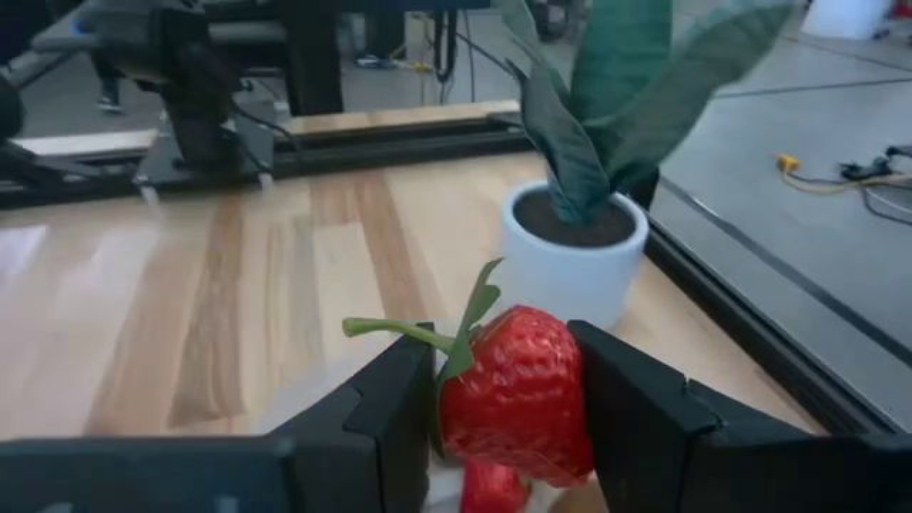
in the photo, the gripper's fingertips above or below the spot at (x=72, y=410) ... above
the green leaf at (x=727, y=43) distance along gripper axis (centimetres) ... 8.2
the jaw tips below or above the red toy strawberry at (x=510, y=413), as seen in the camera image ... above
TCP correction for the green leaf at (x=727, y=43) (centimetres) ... 8.3 right and 7.0 up
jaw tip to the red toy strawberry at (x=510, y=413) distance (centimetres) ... 2.6
